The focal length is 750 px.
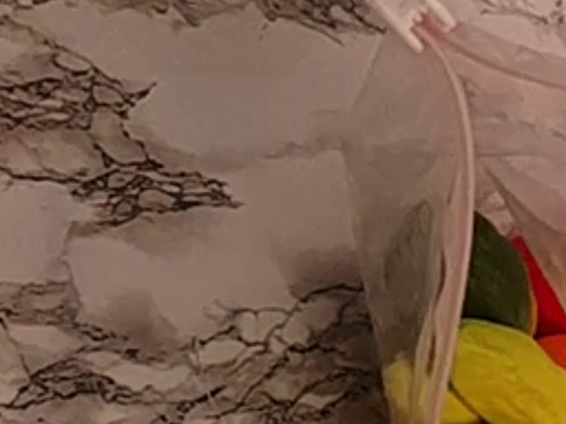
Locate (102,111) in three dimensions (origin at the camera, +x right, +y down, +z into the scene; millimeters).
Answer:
(-67, -38, 271)

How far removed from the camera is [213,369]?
263 millimetres

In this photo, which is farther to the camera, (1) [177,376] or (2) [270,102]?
(2) [270,102]

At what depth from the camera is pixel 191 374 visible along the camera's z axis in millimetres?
256

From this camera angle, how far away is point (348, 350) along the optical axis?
30.6 cm

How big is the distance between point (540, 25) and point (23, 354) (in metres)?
0.455

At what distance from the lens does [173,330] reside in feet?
0.848

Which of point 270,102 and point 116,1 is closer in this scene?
point 116,1

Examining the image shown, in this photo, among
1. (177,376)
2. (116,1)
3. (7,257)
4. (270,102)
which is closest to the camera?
(7,257)

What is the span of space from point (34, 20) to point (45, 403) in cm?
13.8

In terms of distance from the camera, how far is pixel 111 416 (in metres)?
0.233

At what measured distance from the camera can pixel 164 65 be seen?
29.6 cm

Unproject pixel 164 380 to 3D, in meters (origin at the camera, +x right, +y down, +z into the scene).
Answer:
(-0.041, 0.057, 0.249)

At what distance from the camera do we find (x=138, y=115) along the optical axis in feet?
0.918

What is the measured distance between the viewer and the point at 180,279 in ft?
0.879

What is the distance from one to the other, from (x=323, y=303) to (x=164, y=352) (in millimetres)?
79

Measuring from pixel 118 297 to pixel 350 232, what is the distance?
12.1 cm

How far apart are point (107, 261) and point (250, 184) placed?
0.247 feet

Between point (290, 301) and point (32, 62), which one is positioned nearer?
point (32, 62)

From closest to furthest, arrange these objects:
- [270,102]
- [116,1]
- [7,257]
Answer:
[7,257] < [116,1] < [270,102]

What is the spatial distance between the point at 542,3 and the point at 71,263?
1.469 feet

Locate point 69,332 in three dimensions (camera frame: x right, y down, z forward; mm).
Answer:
(-70, 37, 234)

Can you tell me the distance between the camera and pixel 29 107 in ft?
0.827
